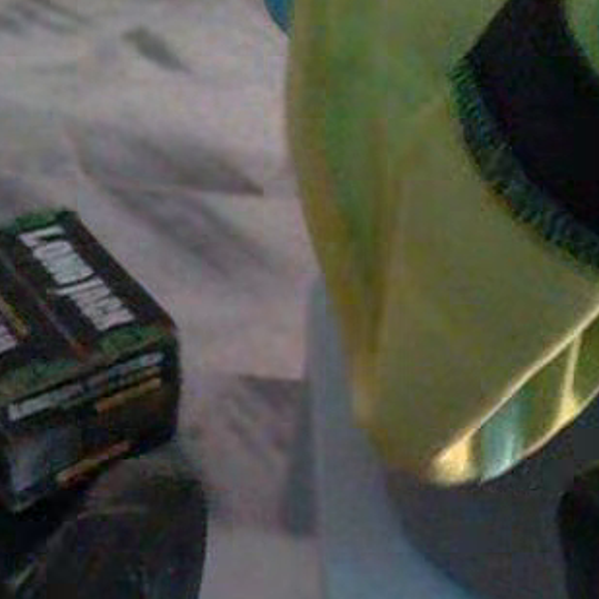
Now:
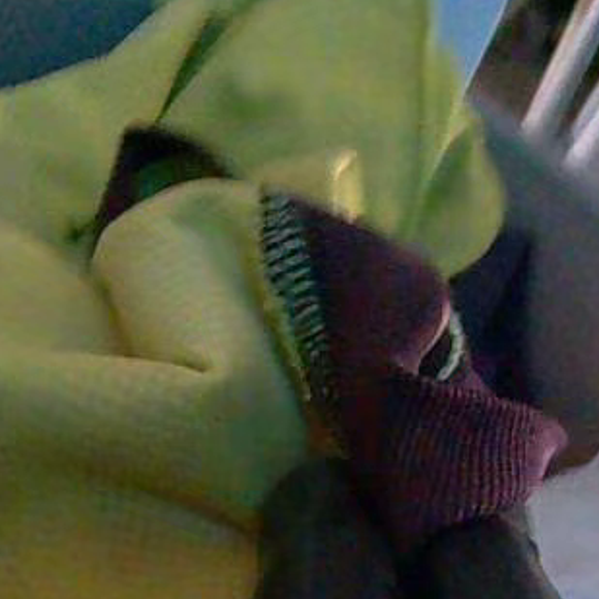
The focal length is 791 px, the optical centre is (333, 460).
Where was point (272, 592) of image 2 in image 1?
on the gripper
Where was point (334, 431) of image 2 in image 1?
moved
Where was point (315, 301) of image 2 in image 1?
moved
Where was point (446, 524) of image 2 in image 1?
on the gripper
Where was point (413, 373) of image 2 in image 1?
on the gripper
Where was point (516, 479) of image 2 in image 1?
on the gripper
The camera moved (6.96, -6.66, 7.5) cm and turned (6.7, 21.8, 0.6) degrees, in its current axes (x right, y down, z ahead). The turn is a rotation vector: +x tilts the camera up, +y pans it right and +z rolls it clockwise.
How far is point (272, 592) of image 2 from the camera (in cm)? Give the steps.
In image 1: it moves with the camera, so can't triangulate
Depth ~ 6.8 cm
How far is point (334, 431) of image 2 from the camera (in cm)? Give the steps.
In image 1: it moved, so can't triangulate
Depth ~ 8.3 cm
